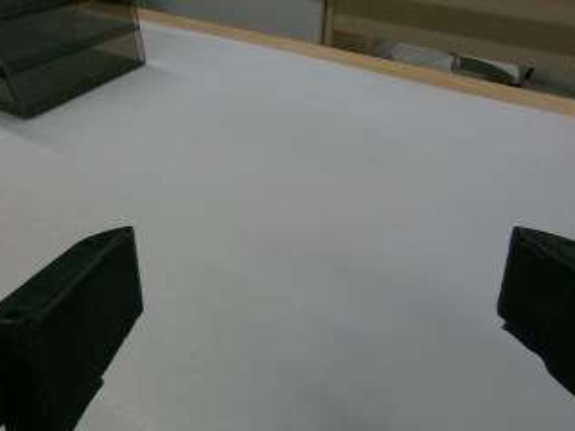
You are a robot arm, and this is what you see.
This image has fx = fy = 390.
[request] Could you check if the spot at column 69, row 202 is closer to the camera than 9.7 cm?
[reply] no
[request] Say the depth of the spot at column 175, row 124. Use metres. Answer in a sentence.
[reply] Measured from the camera, the spot at column 175, row 124 is 0.294 m away.
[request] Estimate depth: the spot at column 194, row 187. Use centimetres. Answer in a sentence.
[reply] Looking through the camera, the spot at column 194, row 187 is about 23.7 cm away.
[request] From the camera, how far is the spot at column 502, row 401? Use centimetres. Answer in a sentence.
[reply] The range from the camera to the spot at column 502, row 401 is 14.6 cm.
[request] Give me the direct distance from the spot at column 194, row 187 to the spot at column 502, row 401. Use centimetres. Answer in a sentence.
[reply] Measured in 3D, the distance from the spot at column 194, row 187 to the spot at column 502, row 401 is 18.5 cm.
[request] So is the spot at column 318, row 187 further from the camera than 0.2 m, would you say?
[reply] yes
